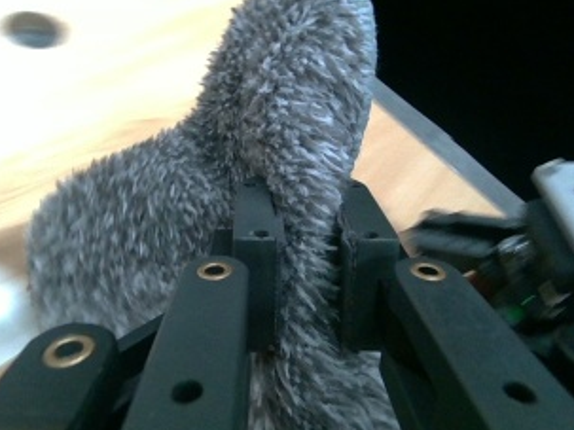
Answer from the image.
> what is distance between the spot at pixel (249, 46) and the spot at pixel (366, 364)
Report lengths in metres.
0.088
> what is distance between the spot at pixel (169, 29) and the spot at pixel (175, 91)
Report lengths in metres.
0.087
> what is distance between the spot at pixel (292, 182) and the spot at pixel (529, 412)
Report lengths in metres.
0.064
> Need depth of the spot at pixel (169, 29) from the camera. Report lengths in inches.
15.7
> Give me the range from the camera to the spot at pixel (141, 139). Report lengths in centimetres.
31.5
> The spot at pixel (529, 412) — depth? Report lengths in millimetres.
48
